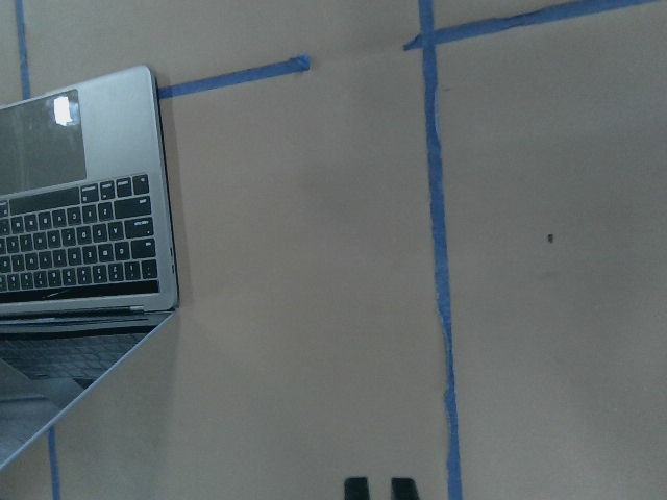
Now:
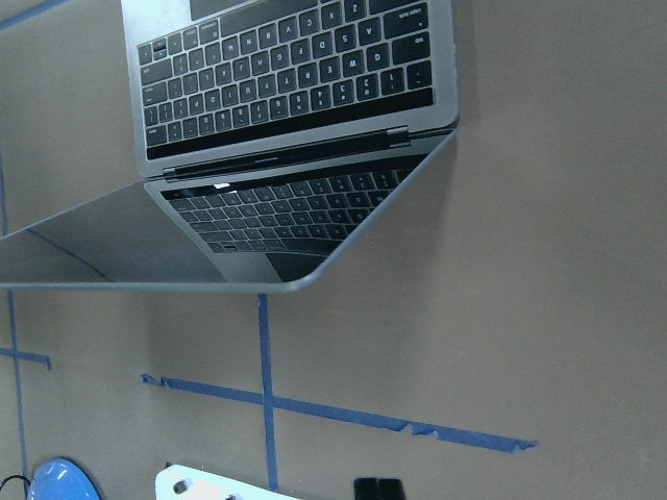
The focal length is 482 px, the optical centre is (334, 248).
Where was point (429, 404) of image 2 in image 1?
out of view
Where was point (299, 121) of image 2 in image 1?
[69, 291]
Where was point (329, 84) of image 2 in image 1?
[90, 266]
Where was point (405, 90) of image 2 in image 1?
[141, 278]
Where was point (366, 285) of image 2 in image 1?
[125, 423]
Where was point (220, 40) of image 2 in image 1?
[9, 217]
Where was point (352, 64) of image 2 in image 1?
[105, 253]
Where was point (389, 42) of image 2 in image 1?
[129, 241]
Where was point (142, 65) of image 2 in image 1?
out of view
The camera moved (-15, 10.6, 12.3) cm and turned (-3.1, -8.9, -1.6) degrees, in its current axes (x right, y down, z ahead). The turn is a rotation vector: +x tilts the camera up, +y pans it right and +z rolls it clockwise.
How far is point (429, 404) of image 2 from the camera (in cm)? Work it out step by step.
Match in image 1: out of view, so can't triangulate
Estimated depth ≈ 34.2 cm
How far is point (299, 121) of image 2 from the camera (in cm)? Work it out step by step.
Match in image 1: (69, 291)
Lens distortion: small
With the camera's turn undone = (69, 291) rotated by (3.1, 8.9, 1.6) degrees = (159, 257)
Parallax in x = 159 - 299 = -140 px
Pixels from centre = 159 - 334 = -175 px
Depth = (focal length × move right - pixels from centre × move ahead) / parallax = (482 × (-15) - (-175) × 12.3) / (-140) = (-7230 - (-2152.5)) / (-140) = -5077.5 / (-140) = 36.3 cm
